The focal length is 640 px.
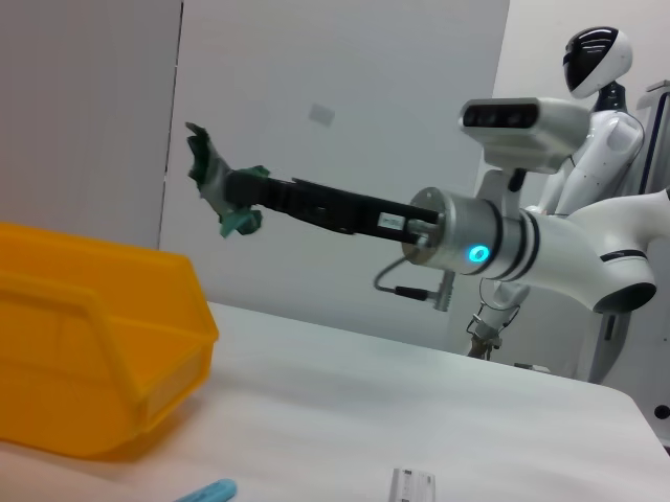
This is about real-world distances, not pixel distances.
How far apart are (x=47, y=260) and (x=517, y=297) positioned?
1.52 metres

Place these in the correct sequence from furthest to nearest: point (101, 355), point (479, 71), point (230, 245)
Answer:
point (230, 245) → point (479, 71) → point (101, 355)

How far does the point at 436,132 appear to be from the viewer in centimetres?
78.1

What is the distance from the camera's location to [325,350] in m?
0.71

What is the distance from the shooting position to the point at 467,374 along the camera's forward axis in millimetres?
701

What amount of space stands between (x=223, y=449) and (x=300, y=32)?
0.53 meters

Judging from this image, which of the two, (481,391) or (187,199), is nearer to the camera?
(481,391)

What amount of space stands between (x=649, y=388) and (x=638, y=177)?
632 mm

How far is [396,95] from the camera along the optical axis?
2.568ft

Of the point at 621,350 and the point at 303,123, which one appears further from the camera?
the point at 621,350

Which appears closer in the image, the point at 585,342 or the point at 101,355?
the point at 101,355

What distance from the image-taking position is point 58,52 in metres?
0.60

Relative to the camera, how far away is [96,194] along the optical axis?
2.322 feet

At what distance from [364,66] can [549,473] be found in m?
0.51

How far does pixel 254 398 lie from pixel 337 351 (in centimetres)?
17.4

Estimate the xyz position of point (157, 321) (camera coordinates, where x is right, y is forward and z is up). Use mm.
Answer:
(-139, 523, -56)

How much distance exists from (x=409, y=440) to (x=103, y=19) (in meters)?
0.51

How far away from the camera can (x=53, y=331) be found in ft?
1.31

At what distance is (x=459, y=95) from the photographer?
770 millimetres

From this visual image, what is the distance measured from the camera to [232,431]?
49.3 cm

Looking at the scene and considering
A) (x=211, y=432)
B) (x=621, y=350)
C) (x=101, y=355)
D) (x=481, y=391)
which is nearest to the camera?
(x=101, y=355)

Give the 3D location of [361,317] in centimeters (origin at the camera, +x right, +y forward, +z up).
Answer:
(4.4, 83.4, -8.4)

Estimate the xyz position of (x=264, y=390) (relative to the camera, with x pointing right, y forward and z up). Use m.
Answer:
(-0.058, 0.579, -0.124)
